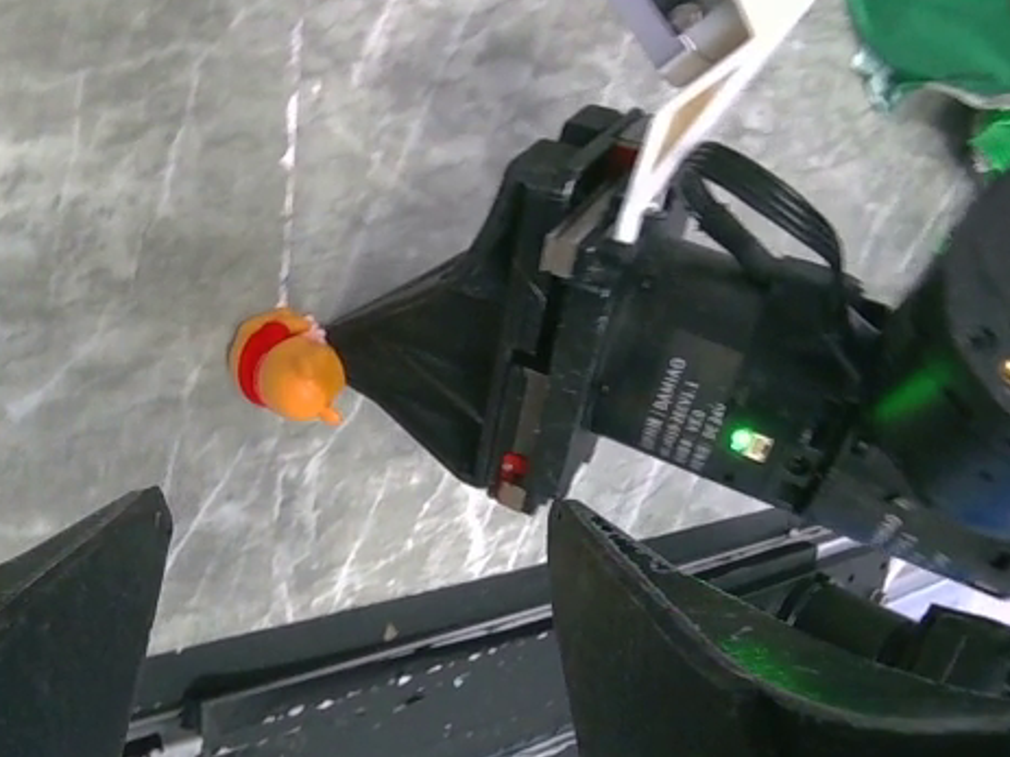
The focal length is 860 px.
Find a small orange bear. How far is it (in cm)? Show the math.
Pixel: (286, 369)
Edge pixels: (229, 357), (344, 370)
Size in the image = sqrt((344 - 229)^2 + (370 - 357)^2) = 116 px
Real size: about 3.8 cm
Depth = focal length * real size / size in the image = 860 * 3.8 / 116 = 28.2 cm
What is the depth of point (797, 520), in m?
0.520
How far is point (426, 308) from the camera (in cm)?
24.3
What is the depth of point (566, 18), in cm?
32.2
